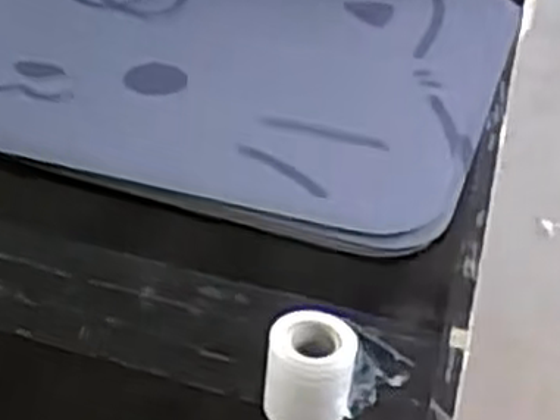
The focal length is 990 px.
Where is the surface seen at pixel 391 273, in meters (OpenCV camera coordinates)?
(0.097, 0.056, 0.884)

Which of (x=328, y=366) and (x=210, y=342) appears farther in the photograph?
(x=210, y=342)

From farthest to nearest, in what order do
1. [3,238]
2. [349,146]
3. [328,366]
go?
[349,146] > [3,238] > [328,366]

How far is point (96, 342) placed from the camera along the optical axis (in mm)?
746

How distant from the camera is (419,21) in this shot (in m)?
1.256

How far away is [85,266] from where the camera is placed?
81.9 centimetres

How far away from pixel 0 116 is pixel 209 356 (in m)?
0.425

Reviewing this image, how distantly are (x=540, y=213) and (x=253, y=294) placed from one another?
1944mm

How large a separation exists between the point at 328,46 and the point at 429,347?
0.473m

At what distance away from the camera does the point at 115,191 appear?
3.085ft

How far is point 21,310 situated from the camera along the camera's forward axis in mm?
776

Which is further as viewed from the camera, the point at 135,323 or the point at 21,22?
the point at 21,22

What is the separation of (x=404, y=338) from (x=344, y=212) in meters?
0.155

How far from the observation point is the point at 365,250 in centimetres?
88.0

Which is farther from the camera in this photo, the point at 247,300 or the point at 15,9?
the point at 15,9

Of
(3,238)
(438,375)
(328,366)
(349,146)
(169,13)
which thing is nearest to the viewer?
(328,366)

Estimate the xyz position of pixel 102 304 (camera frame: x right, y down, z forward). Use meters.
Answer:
(-0.141, 0.075, 0.782)

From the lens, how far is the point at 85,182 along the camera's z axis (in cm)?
95.2

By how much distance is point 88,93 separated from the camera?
1029 mm

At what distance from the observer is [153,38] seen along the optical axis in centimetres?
117.0

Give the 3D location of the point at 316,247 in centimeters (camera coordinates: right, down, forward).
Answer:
(3.2, 3.3, 89.2)

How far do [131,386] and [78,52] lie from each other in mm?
560

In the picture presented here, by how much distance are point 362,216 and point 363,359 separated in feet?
0.718
